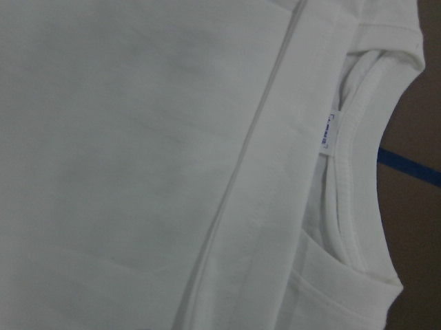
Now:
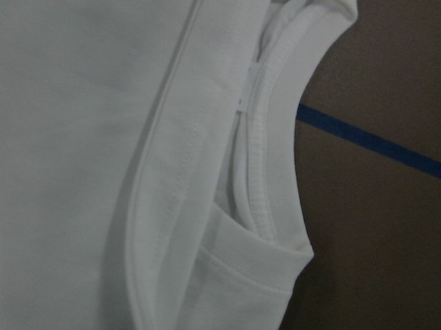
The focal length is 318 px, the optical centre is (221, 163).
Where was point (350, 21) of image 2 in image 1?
[418, 71]
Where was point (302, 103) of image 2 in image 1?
[380, 147]
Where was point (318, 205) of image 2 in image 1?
[401, 240]
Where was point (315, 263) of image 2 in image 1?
[402, 295]
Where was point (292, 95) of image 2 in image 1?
[372, 139]
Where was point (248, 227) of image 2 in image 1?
[342, 261]
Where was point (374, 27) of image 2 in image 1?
[439, 75]
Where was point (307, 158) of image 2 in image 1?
[389, 197]
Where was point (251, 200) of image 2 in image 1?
[343, 237]
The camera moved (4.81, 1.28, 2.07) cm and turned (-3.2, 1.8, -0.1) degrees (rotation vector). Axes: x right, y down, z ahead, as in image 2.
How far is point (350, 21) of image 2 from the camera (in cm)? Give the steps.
In image 1: (418, 71)
Lens distortion: small
With the camera's turn undone = (418, 71) rotated by (3.2, -1.8, 0.1) degrees = (408, 54)
Shift in x = 408 - 350 = 58 px
Pixels from centre = 408 - 221 = 187 px
Depth = (focal length * move right - pixels from centre * move ahead) / shift = (318 * 4.81 - 187 * 2.07) / 58 = (1529.58 - 387.09) / 58 = 1142.49 / 58 = 19.7 cm
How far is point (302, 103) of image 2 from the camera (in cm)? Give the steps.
In image 1: (380, 147)
Lens distortion: small
With the camera's turn undone = (380, 147) rotated by (3.2, -1.8, 0.1) degrees = (368, 130)
Shift in x = 368 - 302 = 66 px
Pixels from centre = 368 - 221 = 147 px
Depth = (focal length * move right - pixels from centre * move ahead) / shift = (318 * 4.81 - 147 * 2.07) / 66 = (1529.58 - 304.29) / 66 = 1225.29 / 66 = 18.6 cm
